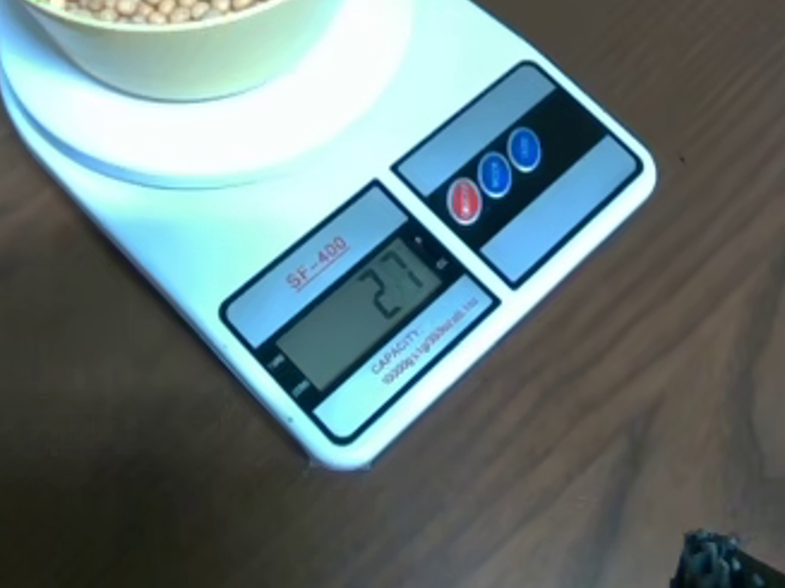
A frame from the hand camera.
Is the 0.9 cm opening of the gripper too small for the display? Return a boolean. true
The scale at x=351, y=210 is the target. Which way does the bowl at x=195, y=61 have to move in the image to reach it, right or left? right
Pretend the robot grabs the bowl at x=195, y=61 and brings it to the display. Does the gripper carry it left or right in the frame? right
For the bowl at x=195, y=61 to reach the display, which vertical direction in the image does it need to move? down
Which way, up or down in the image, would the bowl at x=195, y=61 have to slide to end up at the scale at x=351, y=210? down
